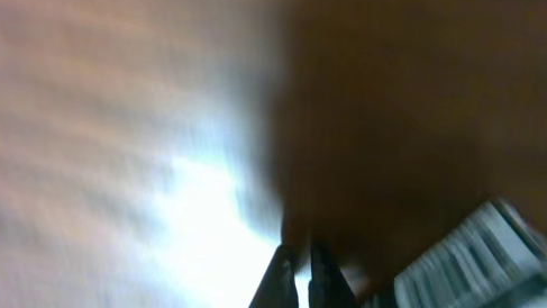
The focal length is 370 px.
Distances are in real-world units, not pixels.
Report the point-to-point distance between the spot at 126,233 and the spot at 144,204. Round it.
about 1 cm

If I'm looking through this camera, how far away is the spot at 251,42? Round it.
about 8 cm

Depth of the spot at 180,213 from the viewer? Round it.
about 10 cm

what is distance of the spot at 126,233 to the camera
Round it.
about 10 cm

At what distance from the camera does the spot at 522,284 appear? Round it.
about 8 cm

Where along the depth axis is the spot at 462,118, counting from the camera? Round it.
about 8 cm

What is the true 3D distance from the spot at 298,56 to the spot at 251,42? Round it.
about 1 cm

Which is the far one, the spot at 144,204 or the spot at 298,56?
the spot at 144,204

